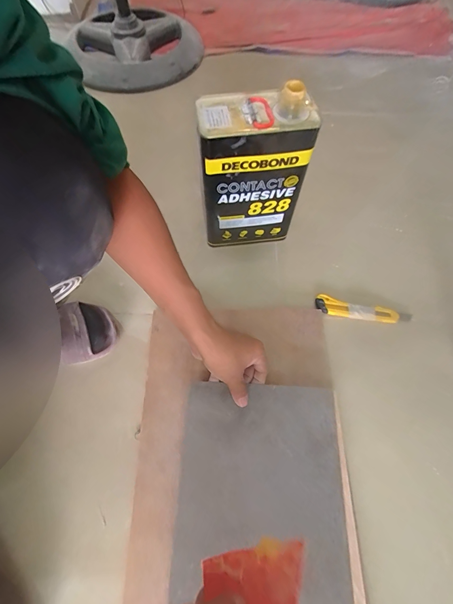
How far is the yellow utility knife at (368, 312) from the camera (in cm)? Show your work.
Edge pixels: (314, 300), (409, 321)
Real span across the line of sight ≈ 17.7 cm
Apparent span = √((409 - 314)² + (321 - 300)²) = 97 px
Focal length ≈ 300 px
Depth = focal length · real span / apparent span = 300 · 17.7 / 97 = 54.7 cm
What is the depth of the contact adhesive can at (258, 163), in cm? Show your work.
Edge pixels: (258, 92), (258, 242)
Real span across the line of sight ≈ 25.5 cm
Apparent span = 242 - 92 = 150 px
Depth = focal length · real span / apparent span = 300 · 25.5 / 150 = 51.0 cm
